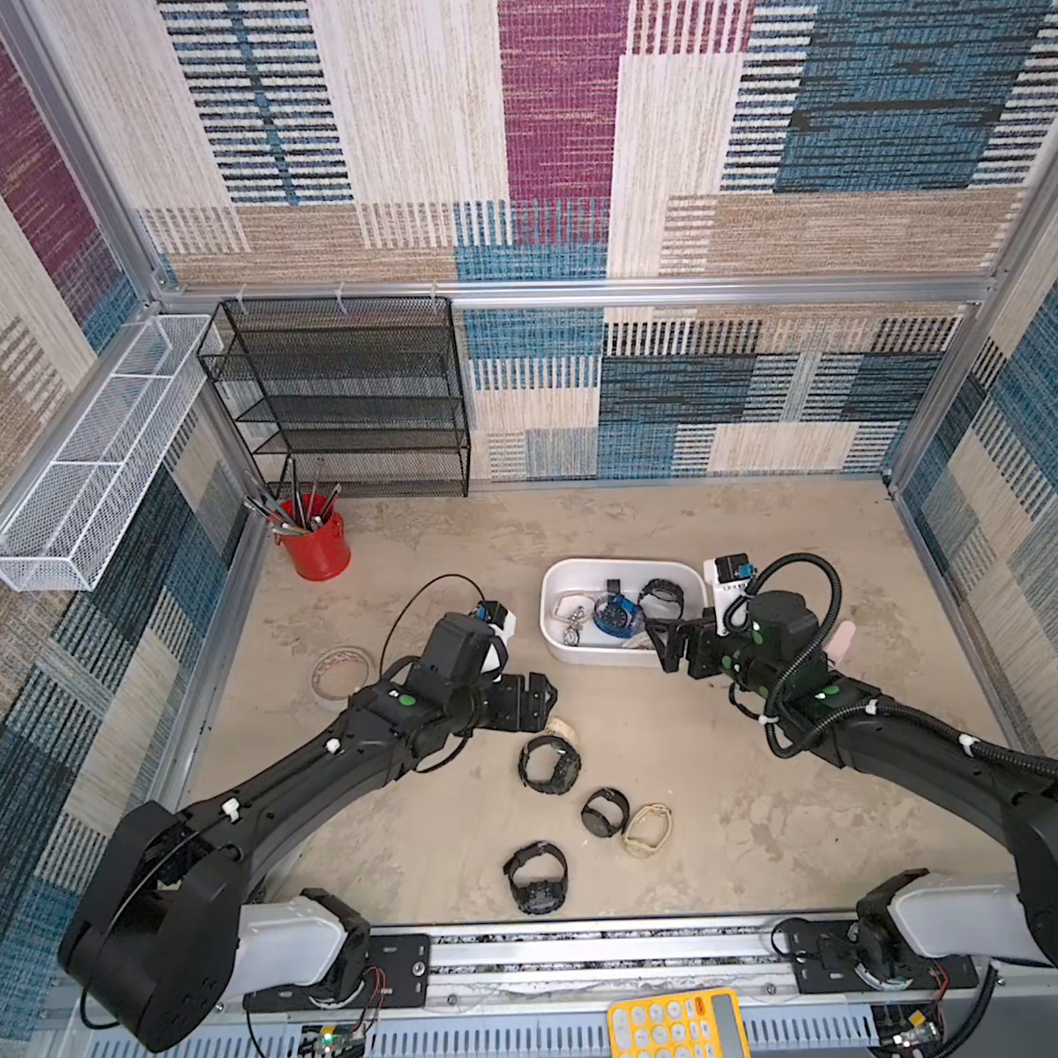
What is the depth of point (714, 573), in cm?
78.6
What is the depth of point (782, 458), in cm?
124.9
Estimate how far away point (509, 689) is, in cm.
76.2
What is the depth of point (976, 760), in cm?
51.4
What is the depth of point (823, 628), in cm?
66.5
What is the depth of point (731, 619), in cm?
77.0
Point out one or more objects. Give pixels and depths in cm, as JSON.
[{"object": "translucent blue watch", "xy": [621, 616], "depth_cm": 103.7}, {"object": "large black sport watch", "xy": [566, 773], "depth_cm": 85.6}, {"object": "black slim band watch", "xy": [606, 812], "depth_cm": 86.4}, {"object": "black wire shelf rack", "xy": [391, 412], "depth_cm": 115.1}, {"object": "red pen cup", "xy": [317, 542], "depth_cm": 106.1}]
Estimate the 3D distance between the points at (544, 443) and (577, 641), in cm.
38.4
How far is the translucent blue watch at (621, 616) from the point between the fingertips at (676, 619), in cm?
16.7
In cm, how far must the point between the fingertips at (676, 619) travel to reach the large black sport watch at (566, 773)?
24.4
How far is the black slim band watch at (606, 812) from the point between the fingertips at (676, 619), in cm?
26.5
